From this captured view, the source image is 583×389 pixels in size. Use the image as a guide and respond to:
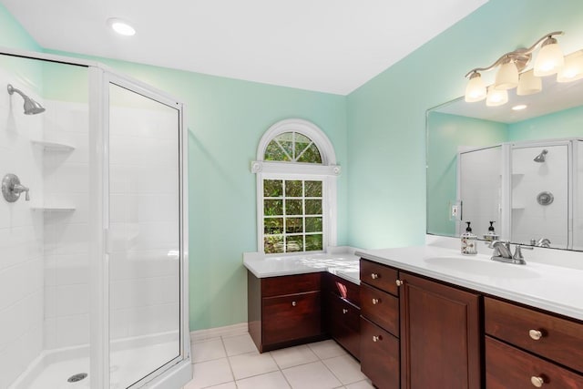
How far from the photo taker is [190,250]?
2.49 m

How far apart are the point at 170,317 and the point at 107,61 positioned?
85.0 inches

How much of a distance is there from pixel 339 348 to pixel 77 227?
2294 millimetres

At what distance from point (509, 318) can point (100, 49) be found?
10.0 feet

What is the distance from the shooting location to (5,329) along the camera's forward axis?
163cm

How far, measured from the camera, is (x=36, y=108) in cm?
185

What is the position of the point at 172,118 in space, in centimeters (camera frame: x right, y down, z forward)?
(-92, -58, 210)

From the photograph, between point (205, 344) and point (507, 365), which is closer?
point (507, 365)

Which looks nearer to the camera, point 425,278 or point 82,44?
point 425,278

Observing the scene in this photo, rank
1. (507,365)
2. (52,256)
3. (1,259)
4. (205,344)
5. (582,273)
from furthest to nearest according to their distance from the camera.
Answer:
1. (205,344)
2. (52,256)
3. (1,259)
4. (582,273)
5. (507,365)

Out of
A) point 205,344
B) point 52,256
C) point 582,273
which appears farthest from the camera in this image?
point 205,344

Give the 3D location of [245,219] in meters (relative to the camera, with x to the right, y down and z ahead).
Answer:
(-0.46, 0.25, 2.71)

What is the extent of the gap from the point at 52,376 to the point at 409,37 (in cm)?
344

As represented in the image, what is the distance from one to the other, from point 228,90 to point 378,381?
265 centimetres

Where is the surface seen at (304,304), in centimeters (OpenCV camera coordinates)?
(11, 94, 232)

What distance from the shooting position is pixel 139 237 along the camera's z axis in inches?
79.2

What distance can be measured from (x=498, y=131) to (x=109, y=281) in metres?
2.49

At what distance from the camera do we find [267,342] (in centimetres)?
221

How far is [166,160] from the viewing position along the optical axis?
6.88 feet

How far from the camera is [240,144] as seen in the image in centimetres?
270

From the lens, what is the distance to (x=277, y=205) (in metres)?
2.94

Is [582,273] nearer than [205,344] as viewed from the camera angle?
Yes

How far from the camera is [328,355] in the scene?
2.20 meters
